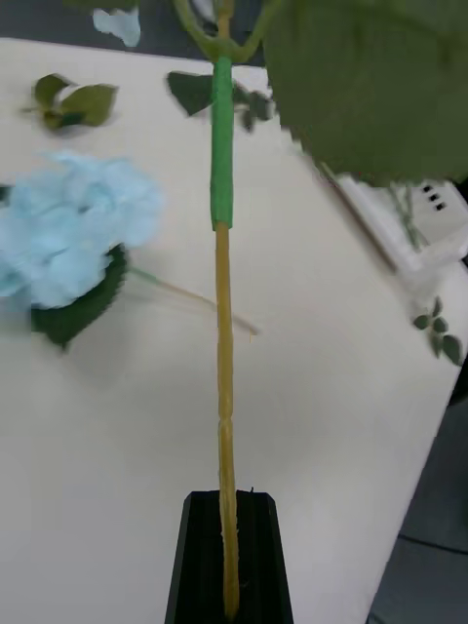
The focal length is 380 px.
Camera distance of pixel column 343, row 382 in cm? A rough figure will do. Don't use digits.
=> Fifty-one centimetres
How far off is pixel column 276, row 394 from whoever took this picture in cm? A rough figure will do. Don't use digits.
=> Forty-three centimetres
pixel column 414, row 565 or pixel column 122, row 589 nearer to camera
=> Pixel column 122, row 589
Give me the difference in range between pixel column 270, row 367 and pixel column 19, row 376, the first being farther. Give it in cm. A rough figure will do. Don't use digits.
=> Sixteen centimetres
What depth would a depth sensor at the camera report for pixel column 402, row 480 in cm? A rough figure will do. Don't use digits.
=> Fifty centimetres
Estimate the distance that separates pixel column 19, row 376 and pixel column 122, row 589. Give it in cm. A rough figure will do. Don't use digits.
=> Seventeen centimetres
